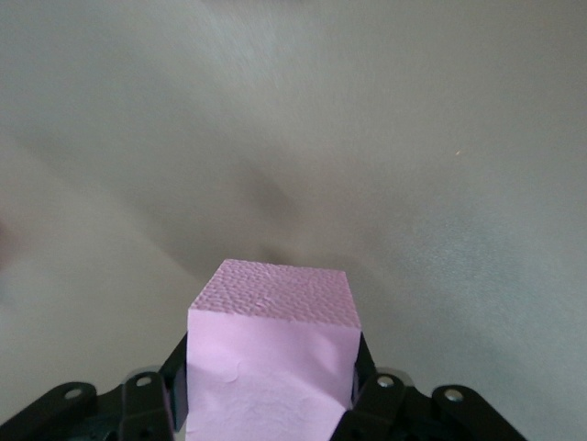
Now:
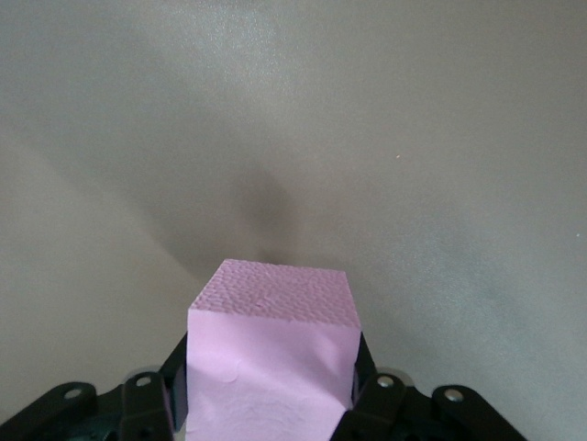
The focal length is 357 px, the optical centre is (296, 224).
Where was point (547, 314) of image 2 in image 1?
out of view
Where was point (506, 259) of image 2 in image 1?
[570, 251]
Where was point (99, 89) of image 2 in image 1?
[152, 108]
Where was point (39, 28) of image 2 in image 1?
[94, 55]
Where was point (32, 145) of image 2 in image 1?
[90, 168]
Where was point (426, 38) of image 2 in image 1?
[480, 31]
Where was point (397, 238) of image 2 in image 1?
[456, 236]
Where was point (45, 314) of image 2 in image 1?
[109, 330]
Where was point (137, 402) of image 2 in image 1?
on the gripper
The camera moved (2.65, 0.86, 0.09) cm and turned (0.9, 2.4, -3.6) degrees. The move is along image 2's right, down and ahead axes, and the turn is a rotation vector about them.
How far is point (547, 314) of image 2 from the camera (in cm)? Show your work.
Match in image 1: out of view, so can't triangulate
Depth ~ 24.2 cm
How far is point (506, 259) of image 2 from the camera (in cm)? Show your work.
Match in image 1: (570, 251)
Lens distortion: small
Corrected for the turn = (570, 251) rotated by (-0.9, -2.4, 3.6) degrees = (545, 272)
Shift in x = 545 - 506 = 39 px
Pixels from centre = 545 - 296 = 249 px
Depth = (focal length * move right - pixels from centre * move ahead) / shift = (357 * 2.65 - 249 * 0.09) / 39 = (946.05 - 22.41) / 39 = 923.64 / 39 = 23.7 cm
